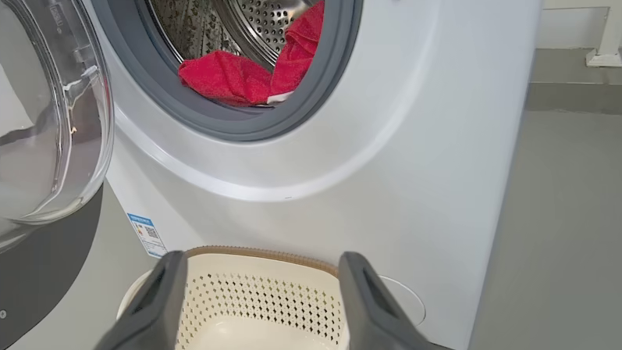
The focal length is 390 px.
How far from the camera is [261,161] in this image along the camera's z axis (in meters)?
0.476

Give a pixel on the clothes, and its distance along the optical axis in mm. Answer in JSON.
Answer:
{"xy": [250, 73], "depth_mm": 508}

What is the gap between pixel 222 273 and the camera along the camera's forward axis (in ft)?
1.826

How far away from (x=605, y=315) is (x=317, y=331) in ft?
1.215

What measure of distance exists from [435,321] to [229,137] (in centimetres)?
33.4

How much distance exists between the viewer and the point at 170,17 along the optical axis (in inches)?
21.43

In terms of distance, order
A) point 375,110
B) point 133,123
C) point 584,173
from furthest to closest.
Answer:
point 584,173, point 133,123, point 375,110

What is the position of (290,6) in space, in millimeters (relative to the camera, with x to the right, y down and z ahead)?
(-39, -301, 711)

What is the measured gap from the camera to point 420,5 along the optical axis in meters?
0.314

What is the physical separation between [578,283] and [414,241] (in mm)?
319

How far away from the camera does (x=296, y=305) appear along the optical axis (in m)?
0.536

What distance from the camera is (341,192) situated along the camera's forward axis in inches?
16.74

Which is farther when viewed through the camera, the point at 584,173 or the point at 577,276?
the point at 584,173

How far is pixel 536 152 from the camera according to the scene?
860 millimetres

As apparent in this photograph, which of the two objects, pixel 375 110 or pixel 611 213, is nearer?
pixel 375 110

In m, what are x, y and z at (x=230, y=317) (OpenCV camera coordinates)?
(-0.127, 0.227, 0.581)

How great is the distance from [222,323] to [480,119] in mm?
460

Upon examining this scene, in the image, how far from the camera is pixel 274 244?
524mm
